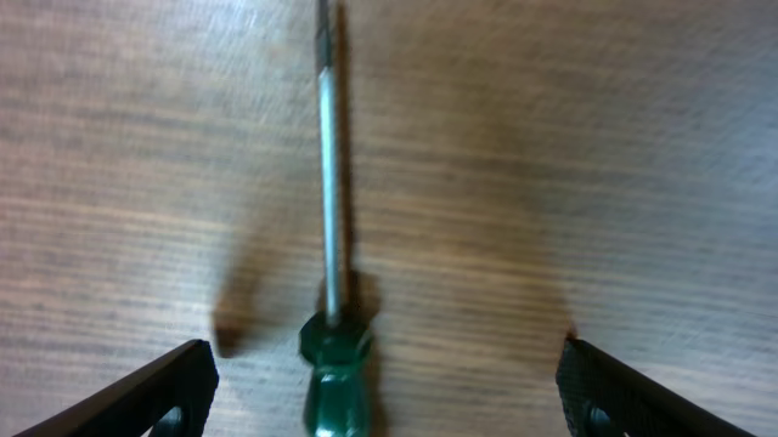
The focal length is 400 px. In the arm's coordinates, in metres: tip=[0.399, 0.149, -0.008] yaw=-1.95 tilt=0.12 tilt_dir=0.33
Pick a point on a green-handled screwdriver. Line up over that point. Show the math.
Green-handled screwdriver: at (336, 338)
Spot straight below the gripper: (388, 342)
Offset right in the picture ≈ -0.011 m
Offset up in the picture ≈ 0.011 m
Picture right, in the arm's axes = (cos(yaw), sin(yaw)) = (cos(-1.95), sin(-1.95)) = (-0.370, -0.929)
Picture up, in the arm's axes = (-sin(yaw), cos(yaw)) = (0.929, -0.370)
Move = offset right · picture right + offset up · picture up = -0.011 · (-0.370, -0.929) + 0.011 · (0.929, -0.370) = (0.014, 0.006) m
Target = tip + move = (0.399, 0.149) + (0.014, 0.006) = (0.413, 0.155) m
Distance to move = √(0.014² + 0.006²) = 0.015 m
Lined up before the move (within 0.02 m)? 0.015 < 0.02, so yes
